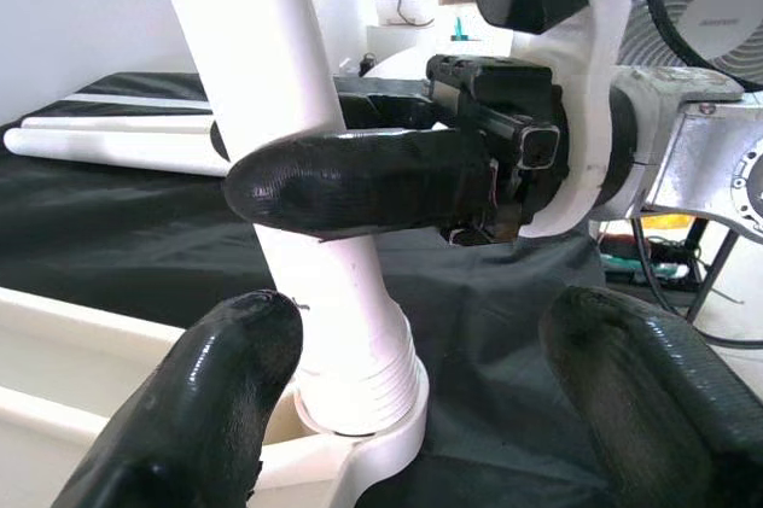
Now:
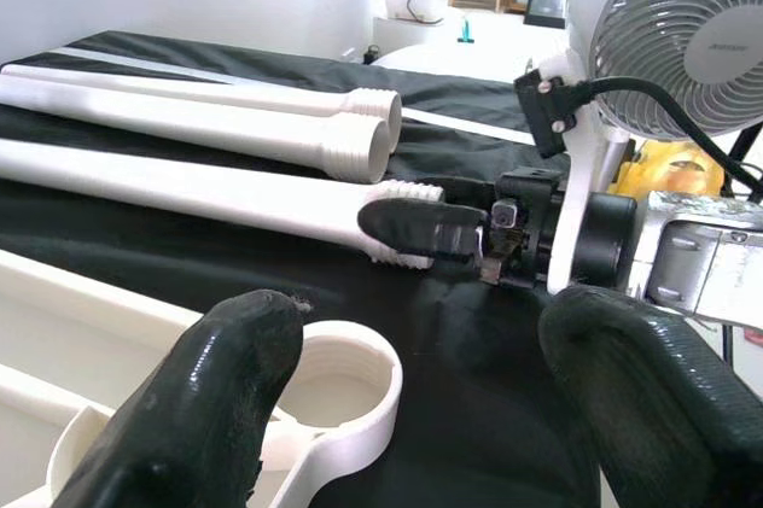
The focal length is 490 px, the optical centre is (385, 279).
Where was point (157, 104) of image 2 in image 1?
[169, 140]
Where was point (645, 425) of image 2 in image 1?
on the gripper
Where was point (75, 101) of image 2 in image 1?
[95, 147]
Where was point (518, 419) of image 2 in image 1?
[544, 410]
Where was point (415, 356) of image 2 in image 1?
[439, 358]
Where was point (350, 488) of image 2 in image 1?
[389, 490]
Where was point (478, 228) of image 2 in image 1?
moved
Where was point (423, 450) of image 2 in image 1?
[455, 448]
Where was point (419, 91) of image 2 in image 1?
hidden
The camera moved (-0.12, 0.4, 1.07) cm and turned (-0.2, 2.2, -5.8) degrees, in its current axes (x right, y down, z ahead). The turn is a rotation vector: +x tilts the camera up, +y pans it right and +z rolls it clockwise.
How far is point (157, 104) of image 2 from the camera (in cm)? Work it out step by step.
In image 1: (169, 140)
Lens distortion: small
Without the rotation = (169, 140) rotated by (0.2, -2.2, 5.8) degrees = (162, 113)
Disparity in y = 113 - 104 = 9 px, too small to triangulate
Depth ~ 38.7 cm
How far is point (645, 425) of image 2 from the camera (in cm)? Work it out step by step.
In image 1: it moves with the camera, so can't triangulate
Depth ~ 6.8 cm
